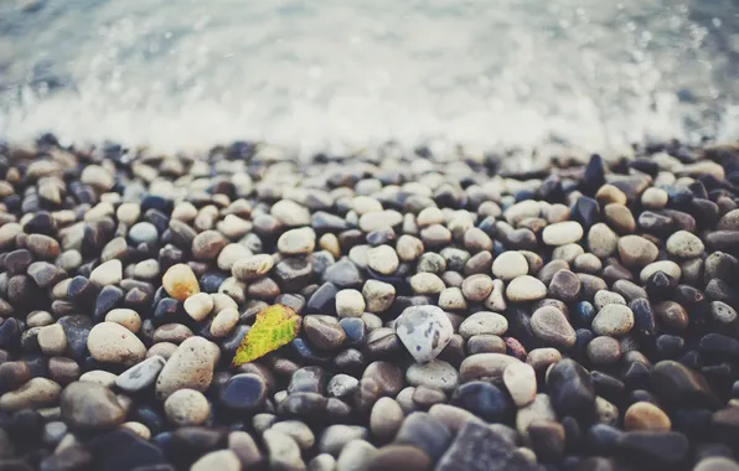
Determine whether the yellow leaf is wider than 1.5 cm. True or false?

True.

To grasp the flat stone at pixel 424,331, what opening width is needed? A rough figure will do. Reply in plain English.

I'd say 4 cm.

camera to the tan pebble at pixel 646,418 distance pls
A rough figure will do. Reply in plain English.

Maybe 33 cm.

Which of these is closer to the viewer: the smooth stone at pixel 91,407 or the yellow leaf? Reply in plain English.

Pretty sure it's the smooth stone.

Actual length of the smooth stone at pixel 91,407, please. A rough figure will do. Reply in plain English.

4 cm end to end.

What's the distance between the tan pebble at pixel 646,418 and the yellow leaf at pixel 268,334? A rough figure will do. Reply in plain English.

Somewhere around 25 cm.

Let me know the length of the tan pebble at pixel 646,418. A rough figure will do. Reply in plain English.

I'd guess 3 cm.

